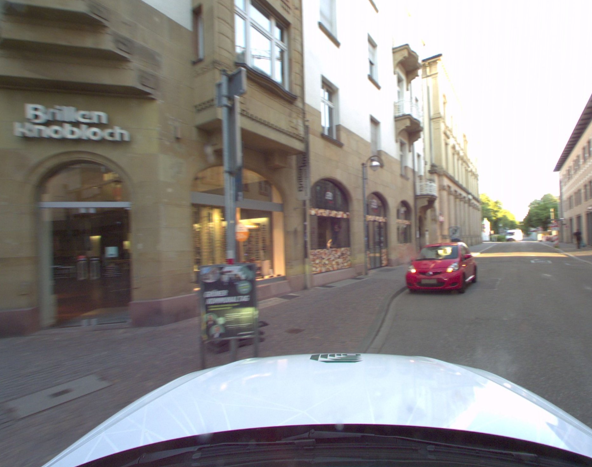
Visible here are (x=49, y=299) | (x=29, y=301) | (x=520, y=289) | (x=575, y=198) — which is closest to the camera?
(x=29, y=301)

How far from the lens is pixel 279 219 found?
951cm

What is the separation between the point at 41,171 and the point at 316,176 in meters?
6.75

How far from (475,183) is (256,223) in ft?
151

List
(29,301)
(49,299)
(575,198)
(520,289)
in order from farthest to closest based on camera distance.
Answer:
1. (575,198)
2. (520,289)
3. (49,299)
4. (29,301)

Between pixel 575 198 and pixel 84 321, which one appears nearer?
pixel 84 321

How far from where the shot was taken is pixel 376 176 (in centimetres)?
1442

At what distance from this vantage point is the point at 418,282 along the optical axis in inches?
335

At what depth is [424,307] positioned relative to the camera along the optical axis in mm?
6660

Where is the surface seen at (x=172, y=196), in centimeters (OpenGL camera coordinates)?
(-233, 71, -633)

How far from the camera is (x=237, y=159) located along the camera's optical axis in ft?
13.2

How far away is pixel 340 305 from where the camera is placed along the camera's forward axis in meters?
7.01

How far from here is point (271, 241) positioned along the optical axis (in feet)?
32.3

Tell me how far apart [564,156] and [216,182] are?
153ft

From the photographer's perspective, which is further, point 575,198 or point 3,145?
point 575,198

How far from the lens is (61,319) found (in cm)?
687

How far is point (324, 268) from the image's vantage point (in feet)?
35.6

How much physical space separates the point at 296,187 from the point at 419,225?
1464 cm

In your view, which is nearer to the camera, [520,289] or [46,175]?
[46,175]

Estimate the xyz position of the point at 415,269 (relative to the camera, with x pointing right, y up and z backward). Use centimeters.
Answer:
(352, -104, -864)

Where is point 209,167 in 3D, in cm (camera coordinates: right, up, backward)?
(-185, 143, -709)

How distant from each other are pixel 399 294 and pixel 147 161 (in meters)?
7.04

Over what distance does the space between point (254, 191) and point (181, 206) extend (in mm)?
4098
